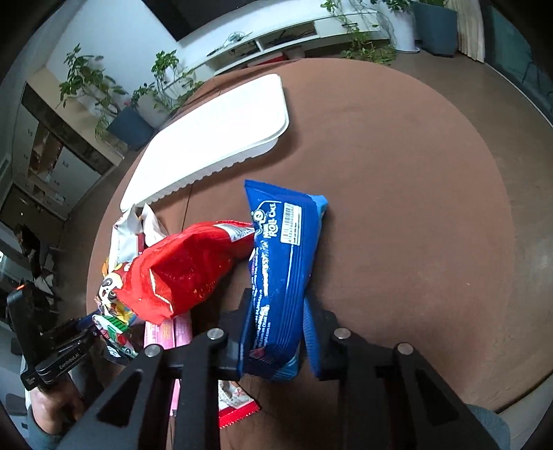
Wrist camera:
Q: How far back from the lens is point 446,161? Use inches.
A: about 5.5in
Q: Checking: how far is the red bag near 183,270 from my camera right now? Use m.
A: about 0.122m
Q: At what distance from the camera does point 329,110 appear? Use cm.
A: about 22.7cm
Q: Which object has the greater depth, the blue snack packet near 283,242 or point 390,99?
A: point 390,99
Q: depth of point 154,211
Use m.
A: about 0.279m
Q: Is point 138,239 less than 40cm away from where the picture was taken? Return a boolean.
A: true
